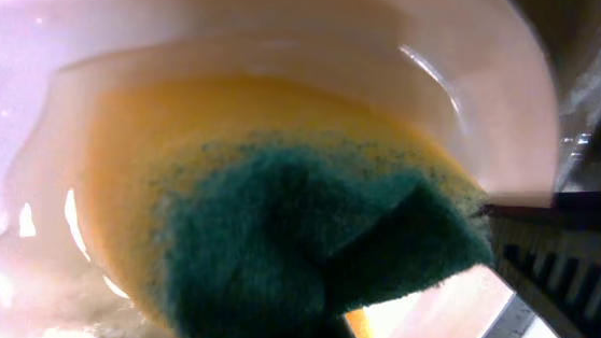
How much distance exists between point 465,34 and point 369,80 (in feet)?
0.09

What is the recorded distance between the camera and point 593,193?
9.3cm

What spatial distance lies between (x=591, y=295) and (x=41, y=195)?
0.454 feet

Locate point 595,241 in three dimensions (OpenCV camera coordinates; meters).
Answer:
(0.070, 0.017, 0.081)

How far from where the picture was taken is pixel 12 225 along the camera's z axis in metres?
0.07

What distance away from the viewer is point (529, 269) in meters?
0.10

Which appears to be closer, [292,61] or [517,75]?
[292,61]

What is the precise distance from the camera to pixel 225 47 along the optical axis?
0.07m

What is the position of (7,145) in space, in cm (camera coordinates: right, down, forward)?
(-5.3, -0.4, 6.3)

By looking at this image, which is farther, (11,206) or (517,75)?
(517,75)

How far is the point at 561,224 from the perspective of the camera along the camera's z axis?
0.09m

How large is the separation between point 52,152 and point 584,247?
121 mm

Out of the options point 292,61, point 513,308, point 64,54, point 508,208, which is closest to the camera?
point 64,54

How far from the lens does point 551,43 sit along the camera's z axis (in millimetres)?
101

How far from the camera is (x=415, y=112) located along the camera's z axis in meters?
0.10

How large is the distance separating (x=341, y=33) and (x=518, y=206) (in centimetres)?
7.2

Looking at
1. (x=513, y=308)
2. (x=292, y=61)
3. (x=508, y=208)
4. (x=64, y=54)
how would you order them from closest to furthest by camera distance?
1. (x=64, y=54)
2. (x=292, y=61)
3. (x=508, y=208)
4. (x=513, y=308)

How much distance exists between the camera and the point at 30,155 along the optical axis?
0.07m

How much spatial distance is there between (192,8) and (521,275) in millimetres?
110

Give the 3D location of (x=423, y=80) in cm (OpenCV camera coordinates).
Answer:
(3.4, -2.5, 9.8)

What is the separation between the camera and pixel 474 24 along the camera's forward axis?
0.292ft

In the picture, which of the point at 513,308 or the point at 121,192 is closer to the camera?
the point at 121,192

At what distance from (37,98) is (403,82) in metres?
0.08
